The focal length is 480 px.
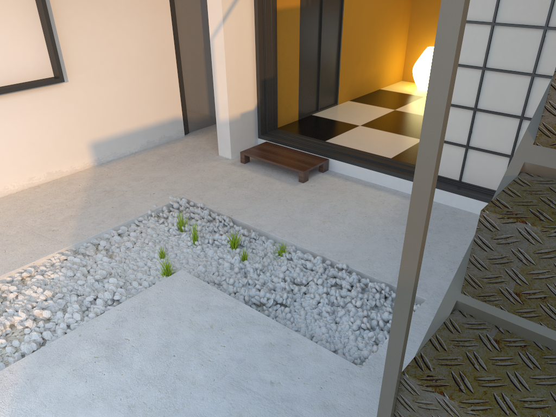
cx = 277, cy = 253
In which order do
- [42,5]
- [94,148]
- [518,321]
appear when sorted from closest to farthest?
[518,321], [42,5], [94,148]

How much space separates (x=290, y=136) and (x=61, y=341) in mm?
2849

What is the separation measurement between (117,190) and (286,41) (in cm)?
204

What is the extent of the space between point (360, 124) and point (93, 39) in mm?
2491

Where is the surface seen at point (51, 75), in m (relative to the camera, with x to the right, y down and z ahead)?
(-1.72, -1.36, 3.65)

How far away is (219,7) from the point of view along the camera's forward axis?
12.1 ft

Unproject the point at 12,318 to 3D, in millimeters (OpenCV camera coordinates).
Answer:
(-1364, 332, 2464)

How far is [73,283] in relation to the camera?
275 cm

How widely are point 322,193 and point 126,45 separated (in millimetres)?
2099

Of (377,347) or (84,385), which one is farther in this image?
(377,347)

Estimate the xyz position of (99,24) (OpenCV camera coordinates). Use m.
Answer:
(-1.42, -1.83, 3.81)

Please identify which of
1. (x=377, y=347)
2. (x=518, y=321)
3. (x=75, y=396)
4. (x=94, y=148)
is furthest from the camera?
(x=94, y=148)

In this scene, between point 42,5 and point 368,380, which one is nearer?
point 368,380

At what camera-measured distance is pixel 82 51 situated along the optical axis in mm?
3784

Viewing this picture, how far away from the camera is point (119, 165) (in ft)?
13.8

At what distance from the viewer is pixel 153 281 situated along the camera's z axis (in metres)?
2.79

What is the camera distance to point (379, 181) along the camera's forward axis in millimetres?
3815

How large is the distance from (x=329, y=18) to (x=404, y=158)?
180 cm

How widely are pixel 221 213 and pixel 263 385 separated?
1.71 m

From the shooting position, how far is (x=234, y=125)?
4198 mm

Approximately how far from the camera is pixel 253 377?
2.03m

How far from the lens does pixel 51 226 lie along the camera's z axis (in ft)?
10.8

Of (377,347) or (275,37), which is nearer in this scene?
(377,347)
